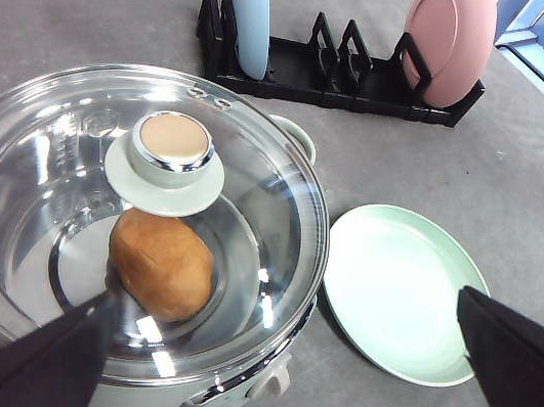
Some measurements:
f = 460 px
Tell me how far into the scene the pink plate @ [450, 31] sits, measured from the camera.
About 613 millimetres.
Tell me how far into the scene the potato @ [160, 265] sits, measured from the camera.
About 330 millimetres.
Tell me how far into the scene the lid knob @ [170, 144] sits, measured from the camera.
About 269 millimetres.
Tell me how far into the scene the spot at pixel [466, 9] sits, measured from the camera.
About 583 millimetres.
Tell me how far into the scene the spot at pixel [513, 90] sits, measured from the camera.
About 882 millimetres.
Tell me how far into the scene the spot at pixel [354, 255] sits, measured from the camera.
About 521 millimetres.
